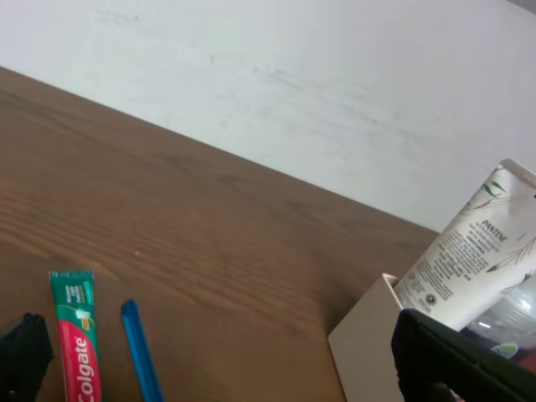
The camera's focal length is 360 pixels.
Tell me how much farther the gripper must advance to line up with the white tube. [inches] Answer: Approximately 5.0 inches.
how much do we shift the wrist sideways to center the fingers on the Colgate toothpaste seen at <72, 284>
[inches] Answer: Left 4.2 inches.
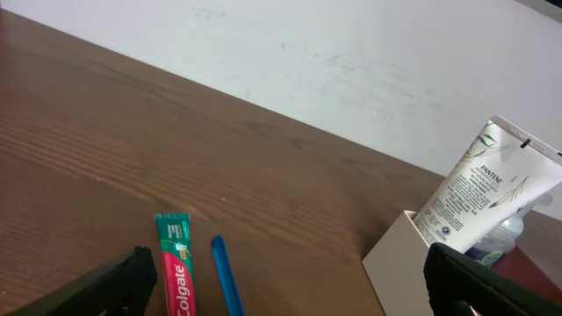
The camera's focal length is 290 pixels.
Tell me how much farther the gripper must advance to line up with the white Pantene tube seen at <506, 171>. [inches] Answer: Approximately 5.7 inches.
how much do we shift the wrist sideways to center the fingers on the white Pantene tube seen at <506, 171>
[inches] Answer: Right 7.6 inches.
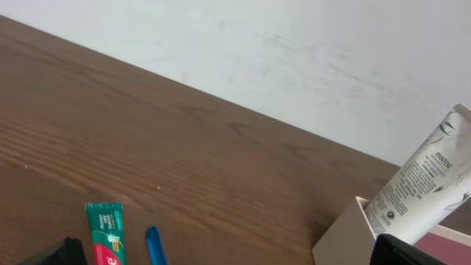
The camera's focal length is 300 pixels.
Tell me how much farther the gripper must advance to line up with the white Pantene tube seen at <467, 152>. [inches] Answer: Approximately 5.6 inches.
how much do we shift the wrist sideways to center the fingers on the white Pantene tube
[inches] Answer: Right 7.8 inches.
